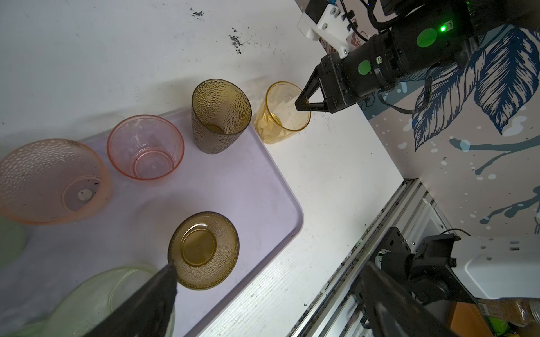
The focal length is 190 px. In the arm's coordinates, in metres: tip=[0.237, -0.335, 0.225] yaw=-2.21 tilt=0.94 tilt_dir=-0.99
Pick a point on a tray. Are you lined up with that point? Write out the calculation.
Tray: pixel (233, 183)
Going straight down, the gripper lands at: (204, 257)
Error right in the image ≈ 0.035 m
Error up in the image ≈ 0.107 m
Image right, in the arm's axes = (cos(yaw), sin(yaw)) = (cos(-2.21), sin(-2.21)) = (-0.597, -0.803)
Image up, in the arm's axes = (-sin(yaw), cos(yaw)) = (0.803, -0.597)
Move = error right * image right + error up * image up = 0.035 * (-0.597, -0.803) + 0.107 * (0.803, -0.597) = (0.065, -0.092) m
New position = tip + move = (0.237, -0.335) + (0.065, -0.092) = (0.302, -0.427) m
Length of the move = sqrt(0.065^2 + (-0.092)^2) = 0.113 m
Lined up (within 0.02 m)? 0.113 >= 0.02, so no
